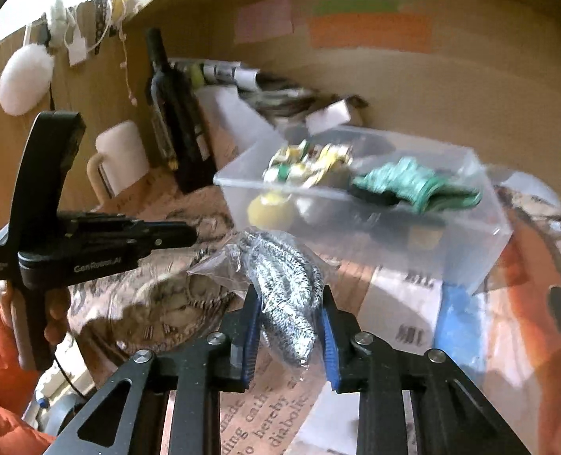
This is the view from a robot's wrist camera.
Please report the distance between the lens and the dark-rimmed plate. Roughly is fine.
This image doesn't seem to have a dark-rimmed plate in it.
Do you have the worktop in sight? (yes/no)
Yes
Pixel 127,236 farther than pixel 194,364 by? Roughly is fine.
Approx. 7 centimeters
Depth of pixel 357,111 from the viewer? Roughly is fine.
Approx. 35 centimeters
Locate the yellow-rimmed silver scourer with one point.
I can't find the yellow-rimmed silver scourer in this picture.
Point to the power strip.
I can't tell, because I don't see any power strip.
